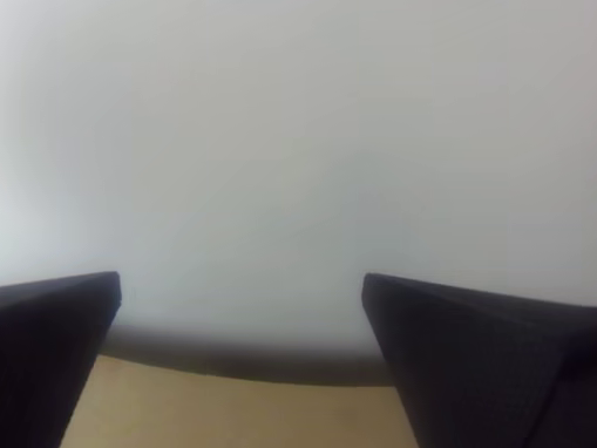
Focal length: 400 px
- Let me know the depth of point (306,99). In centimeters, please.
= 39.5
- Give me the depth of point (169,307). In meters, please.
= 0.578
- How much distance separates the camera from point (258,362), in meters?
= 0.627
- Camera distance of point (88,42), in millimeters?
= 370
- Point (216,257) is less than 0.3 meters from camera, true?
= No
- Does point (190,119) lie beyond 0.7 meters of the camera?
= No
